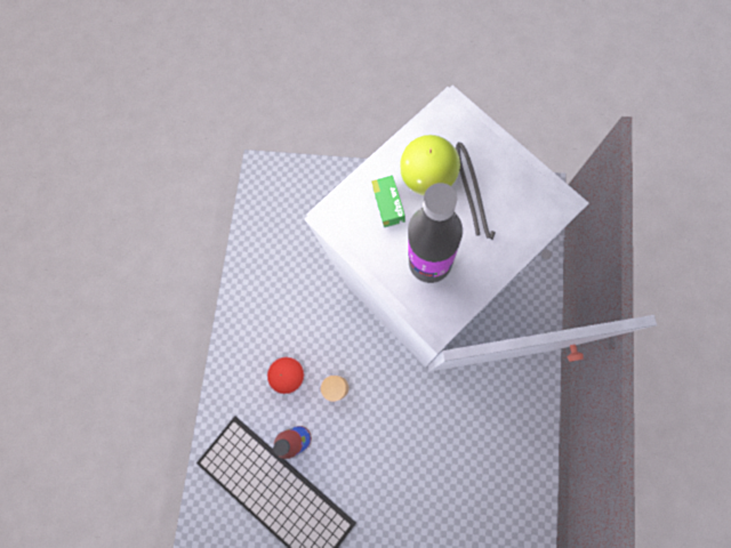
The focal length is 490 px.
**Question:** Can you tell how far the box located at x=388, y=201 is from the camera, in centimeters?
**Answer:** 65.7cm

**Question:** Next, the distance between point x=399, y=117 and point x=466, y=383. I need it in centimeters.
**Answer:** 122.3cm

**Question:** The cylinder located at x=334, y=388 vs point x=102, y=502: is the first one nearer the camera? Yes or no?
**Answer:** yes

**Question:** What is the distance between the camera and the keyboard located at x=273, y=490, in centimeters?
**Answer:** 107.9cm

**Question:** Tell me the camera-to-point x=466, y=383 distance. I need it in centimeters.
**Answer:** 110.7cm

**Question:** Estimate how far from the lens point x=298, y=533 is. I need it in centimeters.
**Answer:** 105.8cm

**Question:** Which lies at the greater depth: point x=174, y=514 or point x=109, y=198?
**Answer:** point x=109, y=198

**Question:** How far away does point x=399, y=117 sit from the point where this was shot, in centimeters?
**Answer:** 195.4cm

